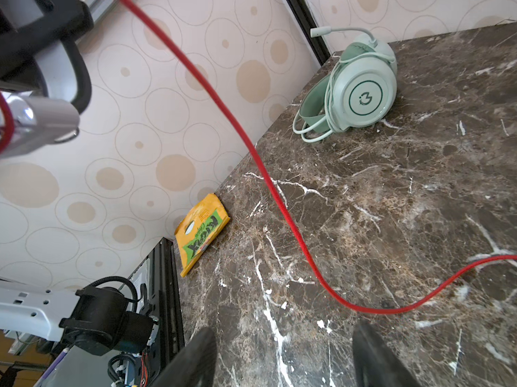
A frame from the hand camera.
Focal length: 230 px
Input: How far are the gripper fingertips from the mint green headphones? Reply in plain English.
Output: Distance from the fingertips to the mint green headphones: 36.6 cm.
